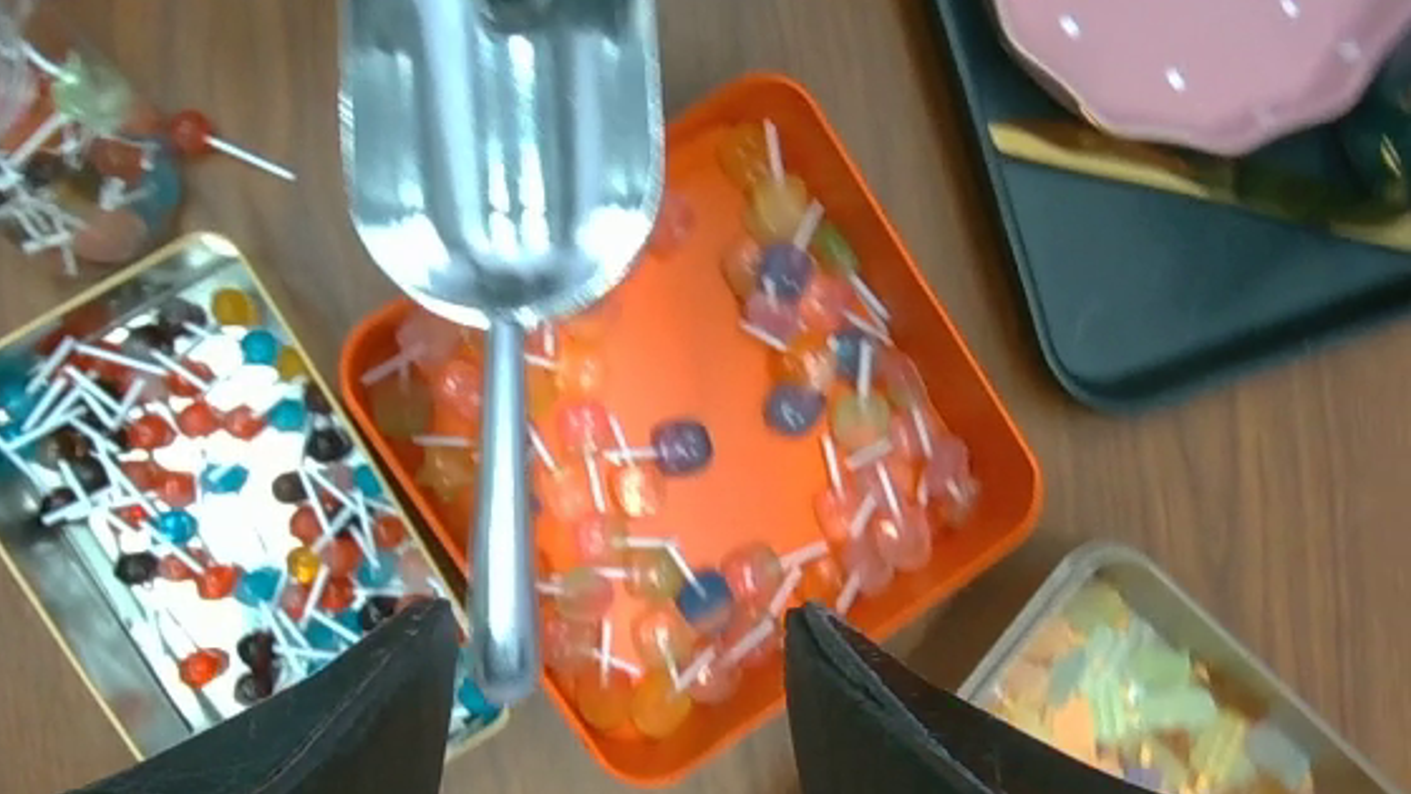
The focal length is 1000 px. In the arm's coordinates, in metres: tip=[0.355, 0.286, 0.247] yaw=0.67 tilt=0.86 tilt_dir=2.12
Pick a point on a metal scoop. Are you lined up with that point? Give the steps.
Metal scoop: at (500, 69)
Spot straight below the gripper: (541, 532)
Offset right in the image ≈ -0.017 m
Offset up in the image ≈ 0.095 m
Image right, in the arm's axes = (cos(yaw), sin(yaw)) = (cos(0.67), sin(0.67)) = (0.784, 0.621)
Image up, in the arm's axes = (-sin(yaw), cos(yaw)) = (-0.621, 0.784)
Move = offset right · image right + offset up · image up = -0.017 · (0.784, 0.621) + 0.095 · (-0.621, 0.784) = (-0.072, 0.064) m
New position = tip + move = (0.355, 0.286) + (-0.072, 0.064) = (0.283, 0.350) m
Distance to move = √((-0.072)² + 0.064²) = 0.096 m
Lined up (within 0.02 m)? 0.096 ≥ 0.02, so no
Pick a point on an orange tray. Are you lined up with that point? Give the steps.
Orange tray: at (681, 359)
Spot straight below the gripper: (541, 532)
Offset right in the image ≈ 0.054 m
Offset up in the image ≈ 0.067 m
Image right, in the arm's axes = (cos(yaw), sin(yaw)) = (cos(0.67), sin(0.67)) = (0.784, 0.621)
Image up, in the arm's axes = (-sin(yaw), cos(yaw)) = (-0.621, 0.784)
Move = offset right · image right + offset up · image up = 0.054 · (0.784, 0.621) + 0.067 · (-0.621, 0.784) = (0.001, 0.086) m
New position = tip + move = (0.355, 0.286) + (0.001, 0.086) = (0.356, 0.372) m
Distance to move = √(0.001² + 0.086²) = 0.086 m
Lined up (within 0.02 m)? 0.086 ≥ 0.02, so no
